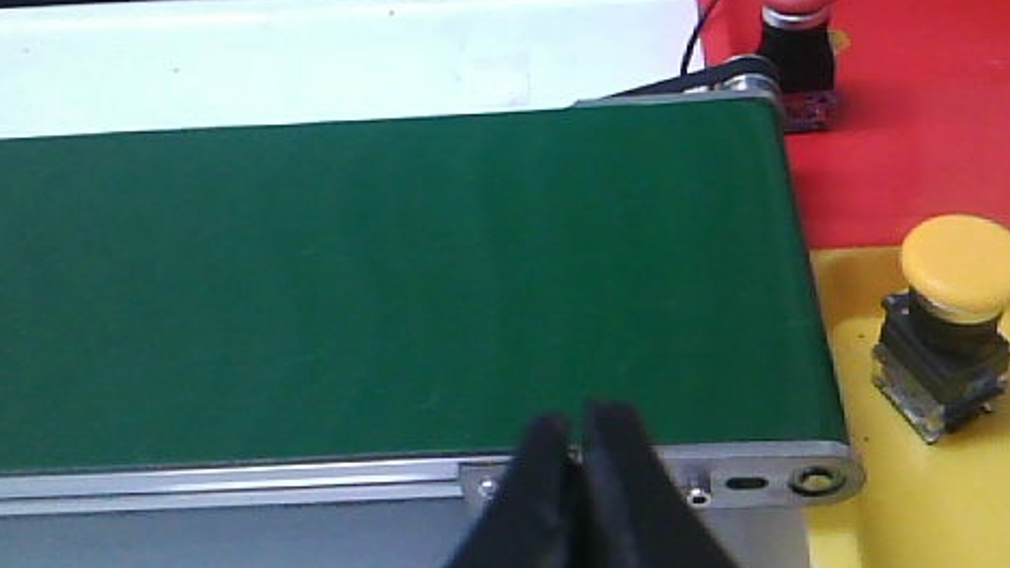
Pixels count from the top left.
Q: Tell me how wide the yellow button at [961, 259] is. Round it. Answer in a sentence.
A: The width across the yellow button at [961, 259] works out to 3 cm.
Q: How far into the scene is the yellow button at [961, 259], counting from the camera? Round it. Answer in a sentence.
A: The yellow button at [961, 259] has a depth from the camera of 33 cm.
